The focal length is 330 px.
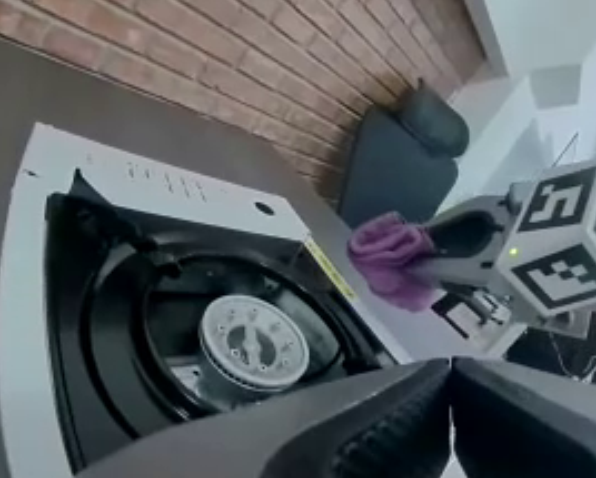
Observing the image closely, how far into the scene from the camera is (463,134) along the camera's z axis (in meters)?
1.046

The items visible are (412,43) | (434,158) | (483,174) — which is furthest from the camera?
(483,174)

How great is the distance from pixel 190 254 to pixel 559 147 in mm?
2821

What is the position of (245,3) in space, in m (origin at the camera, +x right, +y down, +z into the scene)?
(-0.136, -0.450, 0.609)

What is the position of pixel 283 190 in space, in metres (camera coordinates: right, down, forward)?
(-0.030, -0.093, 0.676)

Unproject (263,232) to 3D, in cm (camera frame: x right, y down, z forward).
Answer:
(-3.1, -0.6, 32.0)

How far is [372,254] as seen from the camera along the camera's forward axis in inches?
12.07

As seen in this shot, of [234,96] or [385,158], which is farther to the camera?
[385,158]

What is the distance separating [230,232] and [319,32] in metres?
0.651

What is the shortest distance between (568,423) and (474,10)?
1122 mm

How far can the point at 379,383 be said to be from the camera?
97 millimetres

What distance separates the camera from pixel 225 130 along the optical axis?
29.96 inches

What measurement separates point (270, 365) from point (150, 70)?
0.624 meters

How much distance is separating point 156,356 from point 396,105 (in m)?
1.078

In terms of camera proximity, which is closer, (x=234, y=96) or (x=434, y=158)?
(x=234, y=96)

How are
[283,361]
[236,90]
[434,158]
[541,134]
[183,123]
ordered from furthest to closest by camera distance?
[541,134]
[434,158]
[236,90]
[183,123]
[283,361]

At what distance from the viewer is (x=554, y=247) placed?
0.149m

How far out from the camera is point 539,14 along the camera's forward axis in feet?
2.712

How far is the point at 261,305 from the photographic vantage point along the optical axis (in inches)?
9.39

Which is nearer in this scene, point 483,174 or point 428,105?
point 428,105

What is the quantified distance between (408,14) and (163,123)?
0.698 meters

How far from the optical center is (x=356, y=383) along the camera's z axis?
0.324ft

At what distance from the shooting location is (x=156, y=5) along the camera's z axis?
0.542 meters
